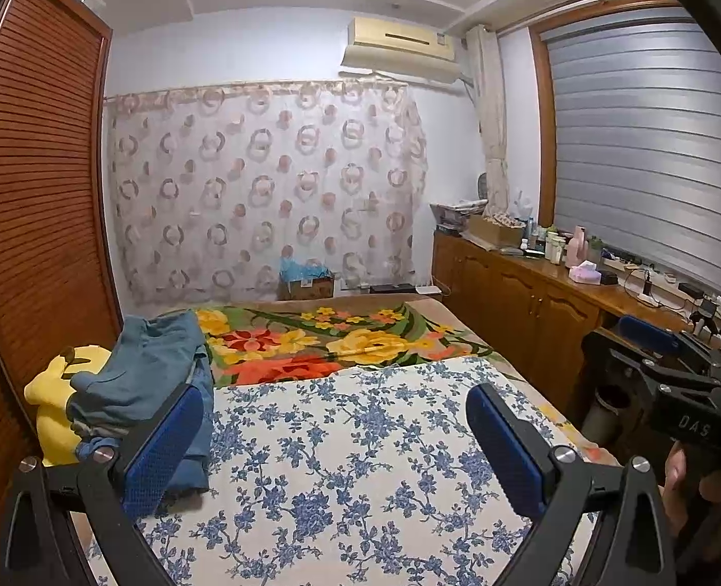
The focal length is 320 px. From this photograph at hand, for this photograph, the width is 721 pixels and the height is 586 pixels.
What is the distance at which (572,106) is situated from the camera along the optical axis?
1.344 m

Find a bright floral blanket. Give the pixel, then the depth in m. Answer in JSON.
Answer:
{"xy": [330, 340], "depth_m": 1.198}

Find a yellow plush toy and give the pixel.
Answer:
[53,407]

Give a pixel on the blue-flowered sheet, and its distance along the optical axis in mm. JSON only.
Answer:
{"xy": [341, 468], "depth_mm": 356}

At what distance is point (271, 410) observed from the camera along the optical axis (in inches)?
17.76

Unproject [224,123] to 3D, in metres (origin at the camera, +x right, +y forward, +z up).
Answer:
(-0.841, 1.692, 1.093)

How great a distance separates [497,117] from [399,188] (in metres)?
0.903

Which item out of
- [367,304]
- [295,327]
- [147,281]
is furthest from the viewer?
[147,281]

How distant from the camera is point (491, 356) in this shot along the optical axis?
1.084 metres

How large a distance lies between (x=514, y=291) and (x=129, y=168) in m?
2.476

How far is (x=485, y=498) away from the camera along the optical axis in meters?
0.305

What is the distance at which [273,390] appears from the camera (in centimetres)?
49.9

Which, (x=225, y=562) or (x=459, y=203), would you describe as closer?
(x=225, y=562)

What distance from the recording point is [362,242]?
2.191 meters

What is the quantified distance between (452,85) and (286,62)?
124.2cm

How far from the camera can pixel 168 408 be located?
8.4 centimetres

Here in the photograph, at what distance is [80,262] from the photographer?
77.9 cm

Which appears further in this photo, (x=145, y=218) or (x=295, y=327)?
(x=145, y=218)

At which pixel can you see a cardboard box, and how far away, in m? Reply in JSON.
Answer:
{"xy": [306, 286], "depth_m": 1.908}

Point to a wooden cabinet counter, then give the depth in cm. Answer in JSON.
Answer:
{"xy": [546, 289], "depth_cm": 138.3}

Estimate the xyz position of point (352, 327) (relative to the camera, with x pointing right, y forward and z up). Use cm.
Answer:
(-3.4, 130.5, -14.2)

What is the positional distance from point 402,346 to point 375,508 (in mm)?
871
